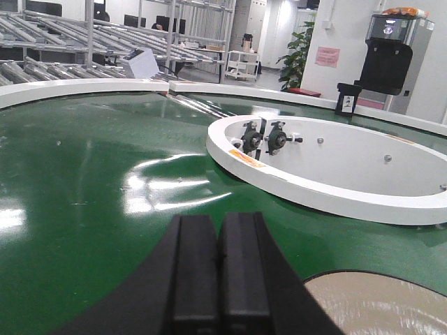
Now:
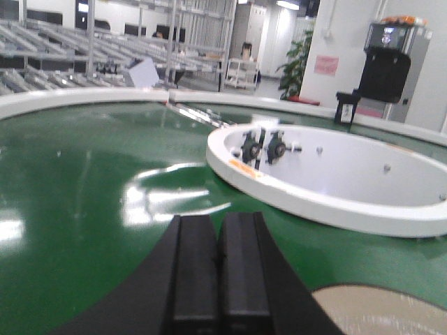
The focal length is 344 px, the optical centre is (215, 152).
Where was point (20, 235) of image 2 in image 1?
[21, 222]
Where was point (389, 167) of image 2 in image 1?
[390, 157]
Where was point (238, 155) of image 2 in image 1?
[238, 145]
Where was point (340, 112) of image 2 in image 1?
[341, 103]
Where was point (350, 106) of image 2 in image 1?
[352, 97]
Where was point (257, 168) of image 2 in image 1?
[257, 158]
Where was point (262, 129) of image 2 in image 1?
[263, 120]
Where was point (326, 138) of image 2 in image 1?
[327, 129]
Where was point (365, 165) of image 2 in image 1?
[366, 156]
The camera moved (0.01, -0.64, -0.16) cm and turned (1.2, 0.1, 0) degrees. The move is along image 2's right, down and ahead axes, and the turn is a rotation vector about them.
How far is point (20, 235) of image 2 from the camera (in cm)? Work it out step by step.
Match in image 1: (21, 222)
Lens distortion: small
Without the rotation = (21, 222) rotated by (-1.2, -0.1, 0) degrees = (19, 230)
Shift in y = 230 - 235 = -5 px, too small to triangulate
Depth by eye ≈ 40.3 cm
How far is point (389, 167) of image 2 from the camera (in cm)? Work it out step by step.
Match in image 1: (390, 157)
Lens distortion: small
Without the rotation = (390, 157) rotated by (-1.2, -0.1, 0) degrees = (389, 164)
Shift in y = 164 - 167 = -3 px, too small to triangulate
Depth by eye ≈ 99.9 cm
